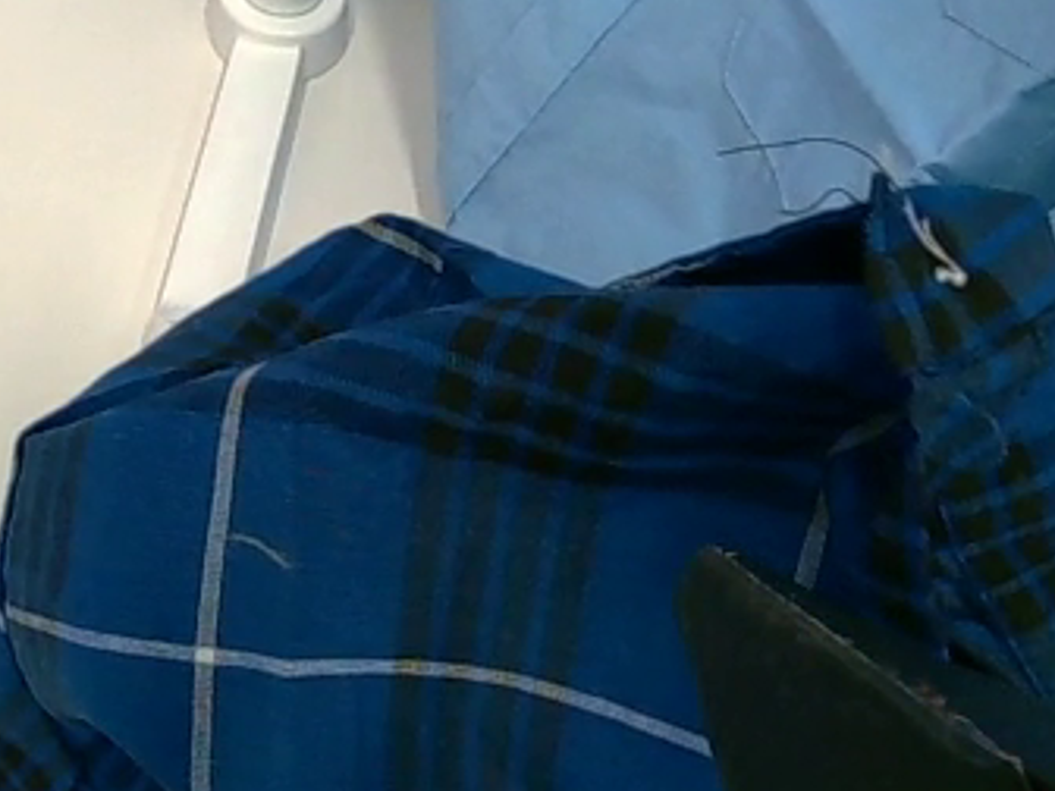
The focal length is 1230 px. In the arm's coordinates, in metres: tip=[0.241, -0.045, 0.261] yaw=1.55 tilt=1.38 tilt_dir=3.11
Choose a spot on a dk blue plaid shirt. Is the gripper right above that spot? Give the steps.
Dk blue plaid shirt: at (334, 748)
Spot straight below the gripper: (305, 775)
Gap right in the picture: about 0.006 m
Gap up in the picture: about 0.004 m
Picture right, in the arm's axes = (cos(yaw), sin(yaw)) = (cos(1.55), sin(1.55)) = (0.021, 1.000)
Picture up, in the arm's axes = (-sin(yaw), cos(yaw)) = (-1.000, 0.021)
Move = gap right * picture right + gap up * picture up = 0.006 * (0.021, 1.000) + 0.004 * (-1.000, 0.021) = (-0.004, 0.006) m
Goal = tip + move = (0.241, -0.045) + (-0.004, 0.006) = (0.237, -0.039) m
Length of the move = sqrt((-0.004)^2 + 0.006^2) = 0.007 m
Lined up (within 0.02 m)? 0.007 < 0.02, so yes
